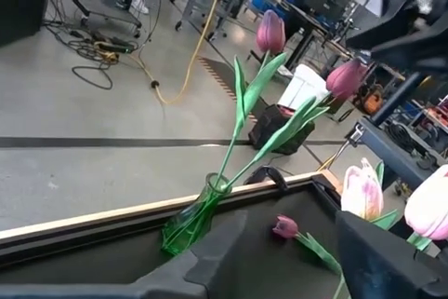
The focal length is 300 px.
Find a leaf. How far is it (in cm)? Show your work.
Pixel: (269, 69)
Opposite edges: (243, 106), (280, 54)
Apparent size = sqrt((280 - 243)**2 + (106 - 54)**2) = 64 px
True size ~ 7.5 cm
Distance = focal length * true size / apparent size = 300 * 7.5 / 64 = 35.2 cm
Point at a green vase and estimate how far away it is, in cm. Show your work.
Pixel: (186, 227)
Opposite edges: (166, 251), (228, 180)
Apparent size = sqrt((228 - 166)**2 + (251 - 180)**2) = 94 px
True size ~ 13.4 cm
Distance = focal length * true size / apparent size = 300 * 13.4 / 94 = 42.8 cm
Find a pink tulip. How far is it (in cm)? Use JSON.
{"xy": [438, 203], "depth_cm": 17.5}
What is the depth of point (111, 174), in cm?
155.4
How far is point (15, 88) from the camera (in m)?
1.624
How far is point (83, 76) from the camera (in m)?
2.036
